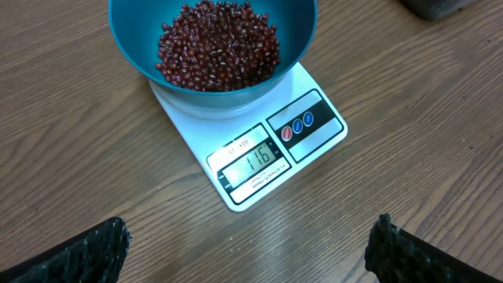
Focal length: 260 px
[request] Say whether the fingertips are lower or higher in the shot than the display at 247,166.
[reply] In the shot, the fingertips appear lower than the display at 247,166.
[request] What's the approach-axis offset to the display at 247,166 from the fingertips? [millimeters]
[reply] It's 145 mm.
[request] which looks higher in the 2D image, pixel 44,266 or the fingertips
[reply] In the 2D image, the fingertips appear higher than pixel 44,266.
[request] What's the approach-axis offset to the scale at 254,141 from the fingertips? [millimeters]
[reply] It's 161 mm.
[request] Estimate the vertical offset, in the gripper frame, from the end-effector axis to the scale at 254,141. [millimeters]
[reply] In the gripper frame, the vertical correction needed to align with the scale at 254,141 is 40 mm down.
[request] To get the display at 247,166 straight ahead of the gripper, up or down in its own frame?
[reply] For pointing at the display at 247,166, the required vertical shift in the gripper's frame is down.
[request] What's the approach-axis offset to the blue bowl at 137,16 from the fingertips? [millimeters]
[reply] It's 182 mm.
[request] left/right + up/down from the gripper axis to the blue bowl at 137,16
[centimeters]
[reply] The in-plane displacement from the gripper axis to the blue bowl at 137,16 amounts to 10.3 cm left and 7.4 cm up.
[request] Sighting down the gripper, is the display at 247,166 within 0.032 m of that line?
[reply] no
